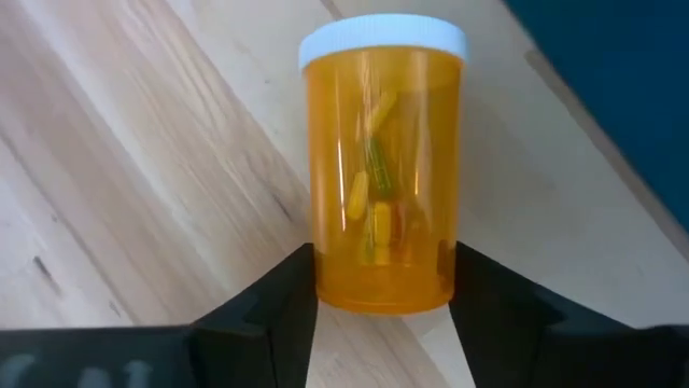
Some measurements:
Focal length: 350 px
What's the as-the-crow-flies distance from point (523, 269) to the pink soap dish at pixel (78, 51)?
The camera can't see the pink soap dish from here.
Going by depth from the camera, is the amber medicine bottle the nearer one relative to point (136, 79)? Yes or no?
Yes
